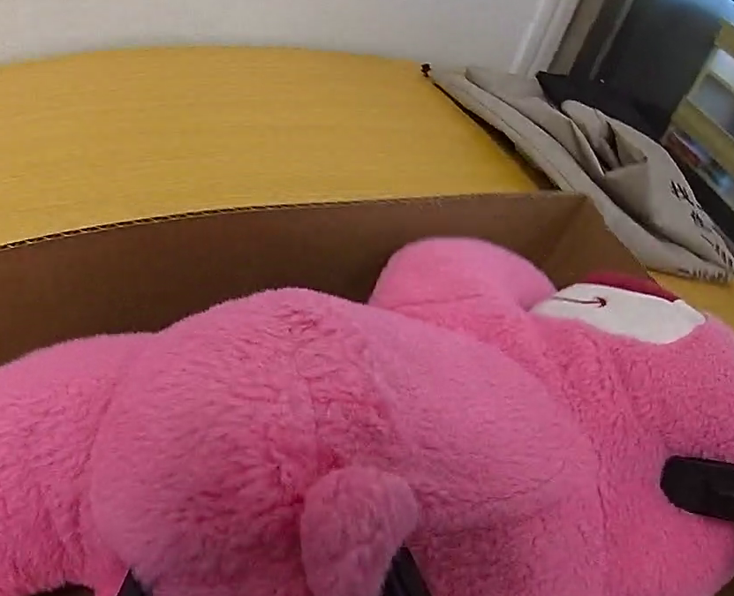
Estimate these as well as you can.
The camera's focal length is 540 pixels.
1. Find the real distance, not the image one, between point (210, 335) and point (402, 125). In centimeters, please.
45.3 centimeters
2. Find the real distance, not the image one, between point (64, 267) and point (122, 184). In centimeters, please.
18.7 centimeters
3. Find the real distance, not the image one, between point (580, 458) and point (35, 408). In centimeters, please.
14.8 centimeters
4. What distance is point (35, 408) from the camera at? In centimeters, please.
11.6 centimeters
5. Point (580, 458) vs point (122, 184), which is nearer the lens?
point (580, 458)
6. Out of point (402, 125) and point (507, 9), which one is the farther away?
point (507, 9)
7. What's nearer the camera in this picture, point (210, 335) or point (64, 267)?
point (210, 335)
